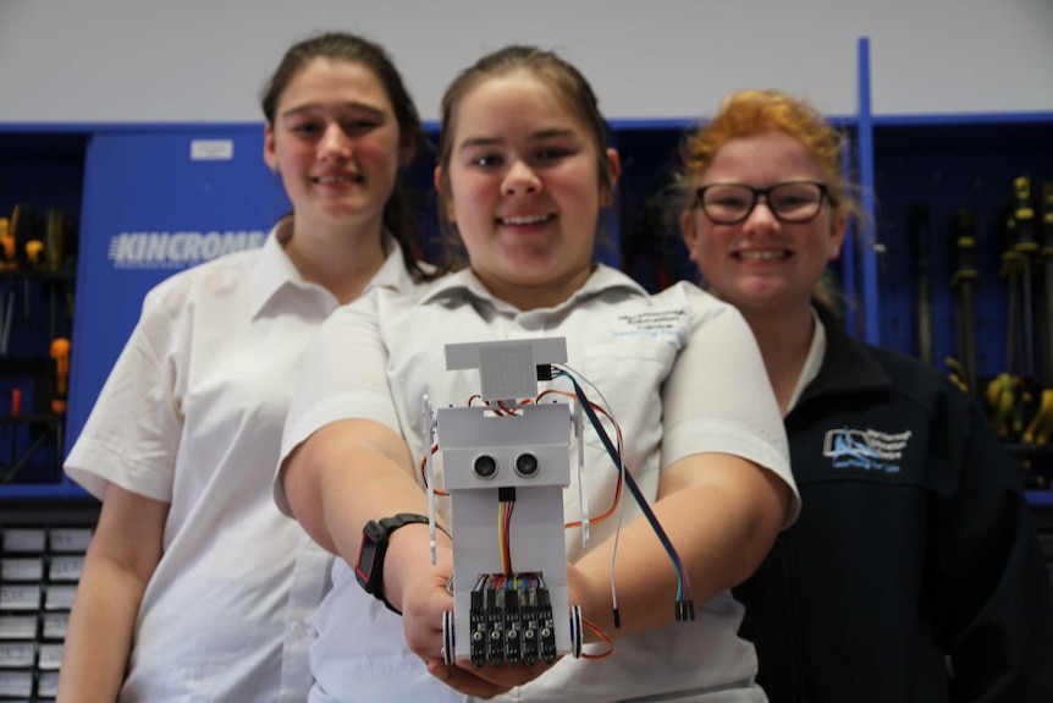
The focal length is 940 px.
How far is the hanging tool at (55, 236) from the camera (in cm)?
255.7
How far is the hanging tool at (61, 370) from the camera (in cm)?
248.4
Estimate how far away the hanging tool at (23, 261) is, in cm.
253.5
